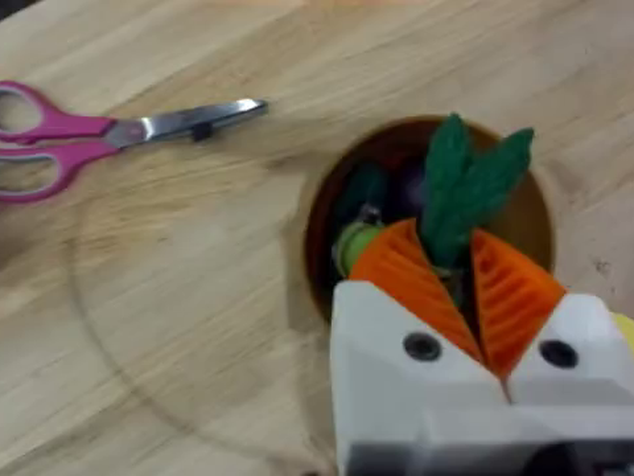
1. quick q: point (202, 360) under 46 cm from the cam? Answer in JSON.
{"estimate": true}
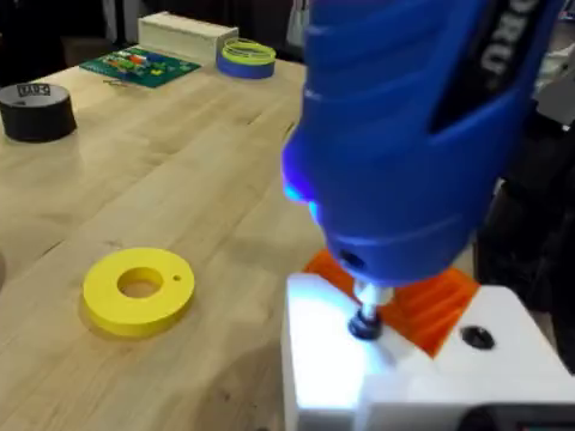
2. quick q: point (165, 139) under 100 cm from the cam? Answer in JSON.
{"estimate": true}
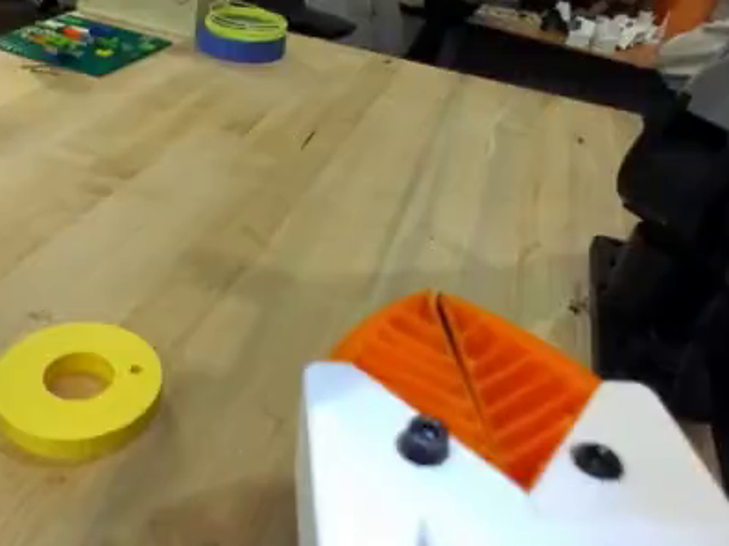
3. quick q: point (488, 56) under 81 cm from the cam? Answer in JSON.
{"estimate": false}
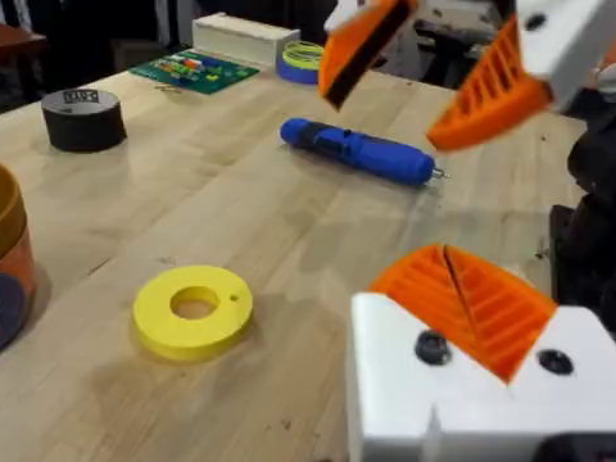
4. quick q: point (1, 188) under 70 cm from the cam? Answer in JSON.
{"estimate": true}
